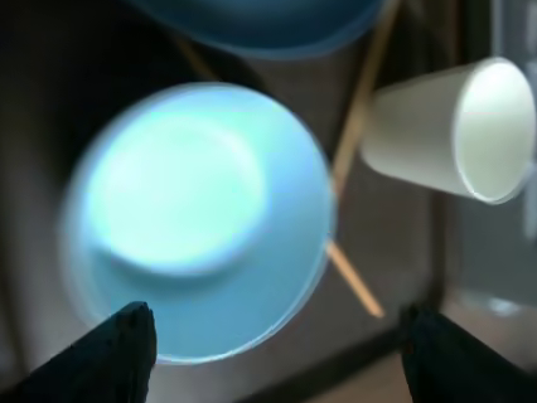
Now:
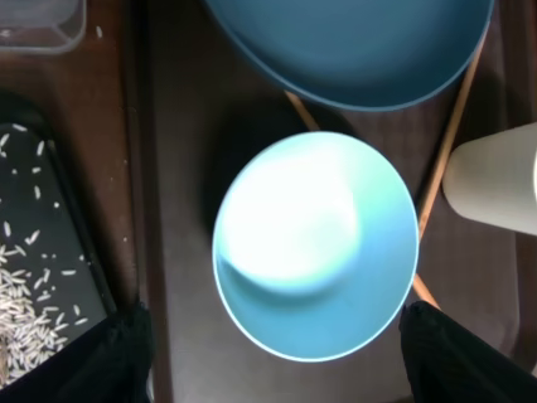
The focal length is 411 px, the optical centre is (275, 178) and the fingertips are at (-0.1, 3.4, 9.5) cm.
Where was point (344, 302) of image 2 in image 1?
[248, 278]
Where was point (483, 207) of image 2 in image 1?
[399, 162]
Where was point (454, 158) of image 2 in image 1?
[370, 108]
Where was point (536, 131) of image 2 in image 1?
[456, 80]
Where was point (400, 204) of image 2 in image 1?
[309, 169]
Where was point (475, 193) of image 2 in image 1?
[392, 147]
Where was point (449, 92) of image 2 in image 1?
[363, 31]
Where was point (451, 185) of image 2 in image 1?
[366, 138]
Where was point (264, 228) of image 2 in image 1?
[146, 201]
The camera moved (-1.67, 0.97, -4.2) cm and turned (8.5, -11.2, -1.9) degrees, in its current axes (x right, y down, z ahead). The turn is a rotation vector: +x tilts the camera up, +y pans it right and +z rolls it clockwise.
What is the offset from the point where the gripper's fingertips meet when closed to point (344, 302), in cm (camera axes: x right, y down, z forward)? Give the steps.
Same point in image 1: (248, 278)
Lens distortion: small
Corrected for the turn = (248, 278) rotated by (-8.5, 11.2, 1.9) degrees = (325, 347)
Shift in y = 347 - 302 = 45 px
Pixels from centre = 347 - 178 = 169 px
Depth = (focal length * move down - pixels from centre * move ahead) / shift = (411 * 0.97 - 169 * (-4.2)) / 45 = (398.67 - (-709.8)) / 45 = 1108.47 / 45 = 24.6 cm
Right of the camera = (x - centre x) * depth / focal length = (344 - 275) * 24.6 / 411 = 4.1 cm
Down from the camera = (y - centre y) * depth / focal length = (302 - 178) * 24.6 / 411 = 7.4 cm
Offset = (right, down, depth) - fingertips = (4.1, 7.4, 24.6) - (-0.1, 3.4, 9.5) = (4.2, 4.0, 15.1) cm
Would closing now pinch that exact spot? no
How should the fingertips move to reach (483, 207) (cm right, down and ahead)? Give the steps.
Same point in image 1: (399, 162)
Lens distortion: small
Corrected for the turn = (399, 162) rotated by (-8.5, 11.2, 1.9) degrees = (494, 231)
Shift in y = 231 - 207 = 24 px
Pixels from centre = 231 - 178 = 53 px
Depth = (focal length * move down - pixels from centre * move ahead) / shift = (411 * 0.97 - 53 * (-4.2)) / 24 = (398.67 - (-222.6)) / 24 = 621.27 / 24 = 25.9 cm
Right of the camera = (x - centre x) * depth / focal length = (483 - 275) * 25.9 / 411 = 13.1 cm
Down from the camera = (y - centre y) * depth / focal length = (207 - 178) * 25.9 / 411 = 1.8 cm
Offset = (right, down, depth) - fingertips = (13.1, 1.8, 25.9) - (-0.1, 3.4, 9.5) = (13.2, -1.6, 16.4) cm
Would closing now pinch that exact spot? no
